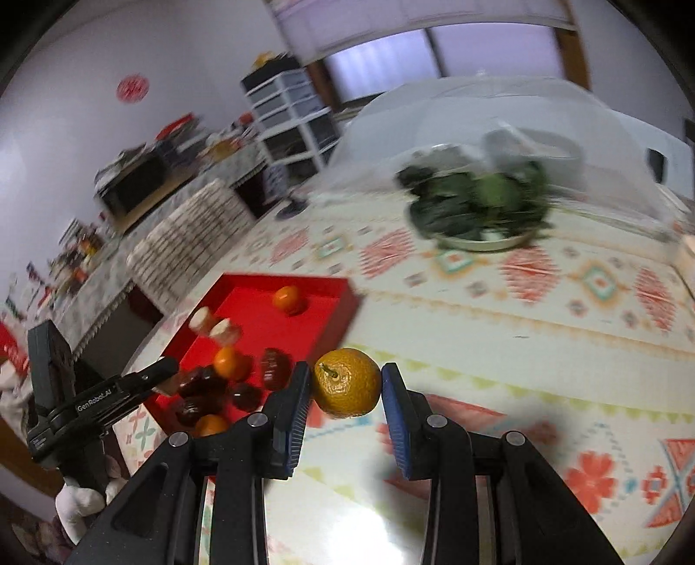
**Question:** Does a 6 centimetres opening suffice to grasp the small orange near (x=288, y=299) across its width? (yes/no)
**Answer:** Yes.

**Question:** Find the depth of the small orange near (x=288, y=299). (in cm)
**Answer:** 28.9 centimetres.

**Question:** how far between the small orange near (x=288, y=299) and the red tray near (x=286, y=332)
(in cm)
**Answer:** 3.7 centimetres.

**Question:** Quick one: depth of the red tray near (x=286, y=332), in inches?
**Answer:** 11.5 inches.

